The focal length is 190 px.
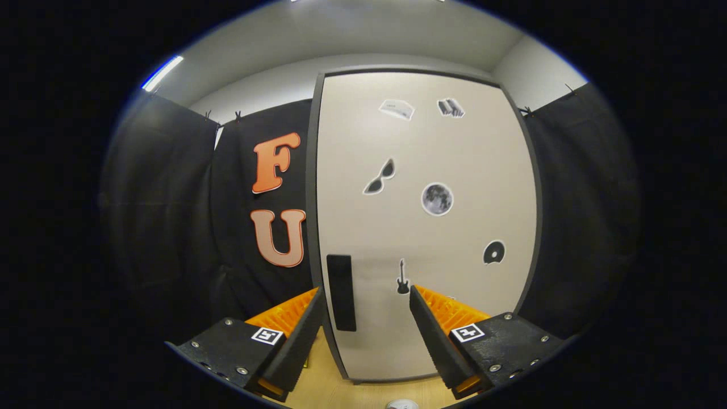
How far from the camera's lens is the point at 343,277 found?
24.1 cm

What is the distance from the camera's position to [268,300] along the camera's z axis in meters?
0.823

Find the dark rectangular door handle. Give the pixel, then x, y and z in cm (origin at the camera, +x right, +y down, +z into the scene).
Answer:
(341, 292), at (-3.7, 13.1, 24.0)

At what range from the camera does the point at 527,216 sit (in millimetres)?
229

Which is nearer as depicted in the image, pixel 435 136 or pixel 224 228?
pixel 435 136

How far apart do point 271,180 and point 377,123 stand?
0.747 m

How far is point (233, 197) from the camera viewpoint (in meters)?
0.856

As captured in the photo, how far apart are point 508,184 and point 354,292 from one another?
0.985 feet

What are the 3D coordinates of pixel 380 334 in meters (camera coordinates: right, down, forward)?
(0.020, 0.231, 0.241)

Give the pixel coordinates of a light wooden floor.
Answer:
[323, 386]

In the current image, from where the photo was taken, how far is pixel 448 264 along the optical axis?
0.779 feet

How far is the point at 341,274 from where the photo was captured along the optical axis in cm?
24.1

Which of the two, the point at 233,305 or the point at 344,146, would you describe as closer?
the point at 344,146

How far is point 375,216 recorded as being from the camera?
24.2cm

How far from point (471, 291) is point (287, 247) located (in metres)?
0.794

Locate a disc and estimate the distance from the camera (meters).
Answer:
[494,251], 0.234 meters

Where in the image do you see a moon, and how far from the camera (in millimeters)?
(437,199), 238 millimeters

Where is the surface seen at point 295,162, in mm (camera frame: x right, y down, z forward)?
(-342, -265, 800)

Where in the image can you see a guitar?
(401,280)

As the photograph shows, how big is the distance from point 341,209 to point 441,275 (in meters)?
0.176

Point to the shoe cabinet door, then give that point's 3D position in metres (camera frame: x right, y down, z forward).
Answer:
(455, 164), at (0.123, -0.077, 0.235)

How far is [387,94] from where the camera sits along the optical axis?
9.33 inches
